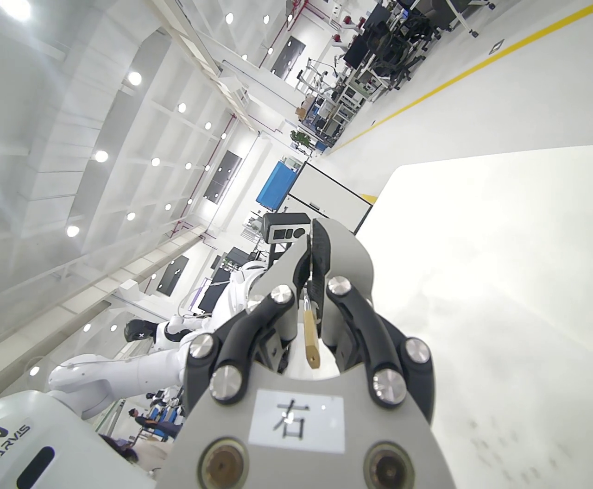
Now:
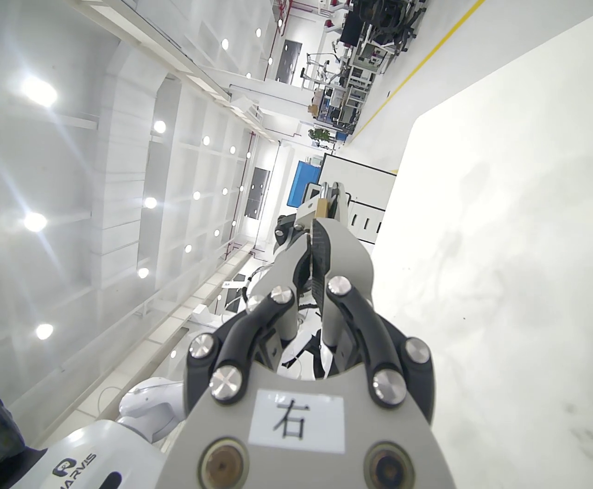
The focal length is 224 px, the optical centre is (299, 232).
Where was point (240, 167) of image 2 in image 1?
[211, 145]
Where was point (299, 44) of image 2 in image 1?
[302, 45]
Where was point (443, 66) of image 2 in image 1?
[422, 116]
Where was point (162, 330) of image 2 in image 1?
[80, 299]
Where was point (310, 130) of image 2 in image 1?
[292, 131]
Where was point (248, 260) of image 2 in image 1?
[195, 243]
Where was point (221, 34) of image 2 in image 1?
[228, 7]
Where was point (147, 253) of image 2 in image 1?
[81, 211]
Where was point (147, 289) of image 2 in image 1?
[72, 250]
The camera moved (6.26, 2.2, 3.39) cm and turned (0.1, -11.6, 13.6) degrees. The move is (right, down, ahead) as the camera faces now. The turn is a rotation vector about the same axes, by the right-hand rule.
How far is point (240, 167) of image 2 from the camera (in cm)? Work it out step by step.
Match in image 1: (211, 145)
Lens distortion: small
Without the rotation = (211, 145) rotated by (-0.1, 11.6, -13.6) degrees = (243, 167)
Shift in x = 243 - 240 = 3 px, too small to triangulate
Depth: about 658.3 cm
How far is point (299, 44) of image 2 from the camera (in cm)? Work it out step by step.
Match in image 1: (302, 45)
Lens distortion: too large to triangulate
Depth: about 597.7 cm
